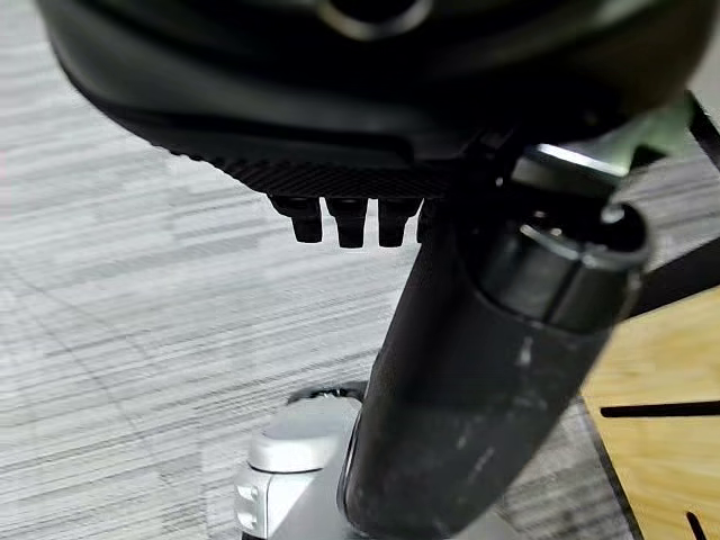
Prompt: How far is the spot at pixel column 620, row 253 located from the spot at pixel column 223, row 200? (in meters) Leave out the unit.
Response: 0.799

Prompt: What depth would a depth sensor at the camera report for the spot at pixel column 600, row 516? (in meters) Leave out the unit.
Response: 0.592

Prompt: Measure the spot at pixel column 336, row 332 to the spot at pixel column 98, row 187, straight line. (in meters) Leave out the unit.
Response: 0.607

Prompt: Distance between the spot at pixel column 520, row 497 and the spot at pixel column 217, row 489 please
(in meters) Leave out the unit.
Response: 0.513

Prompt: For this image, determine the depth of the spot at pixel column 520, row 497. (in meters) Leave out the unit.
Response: 0.595

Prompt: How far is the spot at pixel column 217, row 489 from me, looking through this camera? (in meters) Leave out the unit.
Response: 0.564

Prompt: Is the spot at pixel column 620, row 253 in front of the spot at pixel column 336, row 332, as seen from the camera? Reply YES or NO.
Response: YES

